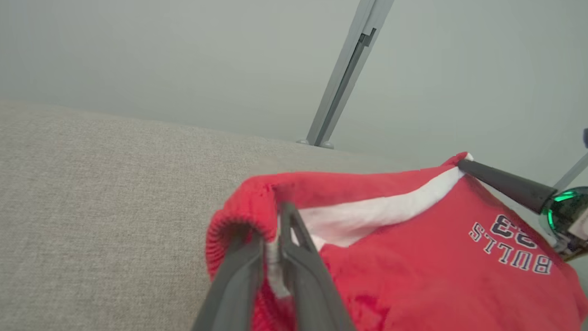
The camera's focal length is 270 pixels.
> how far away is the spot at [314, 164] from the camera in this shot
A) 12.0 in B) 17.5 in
A) 12.0 in
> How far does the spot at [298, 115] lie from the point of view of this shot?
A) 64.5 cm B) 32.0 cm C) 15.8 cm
A) 64.5 cm
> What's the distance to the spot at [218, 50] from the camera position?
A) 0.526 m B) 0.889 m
A) 0.526 m
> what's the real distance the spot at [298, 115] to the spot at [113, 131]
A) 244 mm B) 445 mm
B) 445 mm
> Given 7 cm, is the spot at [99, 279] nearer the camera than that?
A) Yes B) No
B) No
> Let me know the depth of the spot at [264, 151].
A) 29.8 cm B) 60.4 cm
A) 29.8 cm
